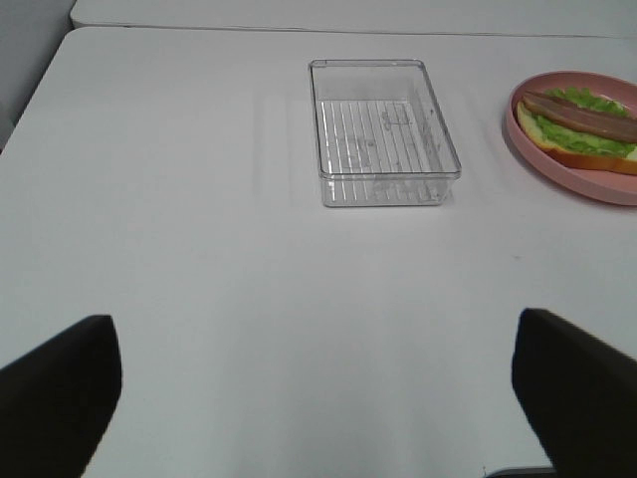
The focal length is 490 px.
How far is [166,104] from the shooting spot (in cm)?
57.2

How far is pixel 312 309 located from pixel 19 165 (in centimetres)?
33.2

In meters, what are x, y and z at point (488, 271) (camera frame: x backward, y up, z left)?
(-0.438, -0.048, -0.153)

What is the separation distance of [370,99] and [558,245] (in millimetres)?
272

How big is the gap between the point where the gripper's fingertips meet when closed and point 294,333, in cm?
27.5

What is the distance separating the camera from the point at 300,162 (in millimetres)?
520

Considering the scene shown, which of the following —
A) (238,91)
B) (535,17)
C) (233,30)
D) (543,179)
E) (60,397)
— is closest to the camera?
(60,397)

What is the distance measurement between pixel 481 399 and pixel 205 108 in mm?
417

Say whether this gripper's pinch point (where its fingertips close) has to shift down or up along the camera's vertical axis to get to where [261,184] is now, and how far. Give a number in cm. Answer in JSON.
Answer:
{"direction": "up", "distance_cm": 6.5}

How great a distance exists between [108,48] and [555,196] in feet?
1.861

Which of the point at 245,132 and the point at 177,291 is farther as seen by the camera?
the point at 245,132

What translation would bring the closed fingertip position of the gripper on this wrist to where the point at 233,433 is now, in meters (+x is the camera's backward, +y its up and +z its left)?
(-0.216, -0.115, 0.056)

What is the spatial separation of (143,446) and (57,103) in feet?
1.343

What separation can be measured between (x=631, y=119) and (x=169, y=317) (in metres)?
0.521

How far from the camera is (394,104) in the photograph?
1.955 feet

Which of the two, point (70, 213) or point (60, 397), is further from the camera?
point (70, 213)

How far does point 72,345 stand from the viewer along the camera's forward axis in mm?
100

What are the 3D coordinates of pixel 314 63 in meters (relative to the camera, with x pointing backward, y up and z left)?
(-0.564, 0.176, 0.003)

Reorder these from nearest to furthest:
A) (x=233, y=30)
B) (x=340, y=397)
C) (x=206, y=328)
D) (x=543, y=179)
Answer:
(x=340, y=397), (x=206, y=328), (x=543, y=179), (x=233, y=30)

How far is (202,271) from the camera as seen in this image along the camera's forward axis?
1.386ft

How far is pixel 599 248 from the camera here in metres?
0.462

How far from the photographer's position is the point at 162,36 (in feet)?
2.189

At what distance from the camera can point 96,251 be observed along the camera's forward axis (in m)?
0.431

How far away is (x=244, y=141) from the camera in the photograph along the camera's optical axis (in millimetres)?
536

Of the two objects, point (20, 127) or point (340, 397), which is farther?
point (20, 127)

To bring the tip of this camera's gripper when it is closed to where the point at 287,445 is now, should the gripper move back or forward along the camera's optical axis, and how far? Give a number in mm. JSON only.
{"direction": "forward", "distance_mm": 212}

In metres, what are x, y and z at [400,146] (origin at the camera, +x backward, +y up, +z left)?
(-0.545, 0.078, -0.093)
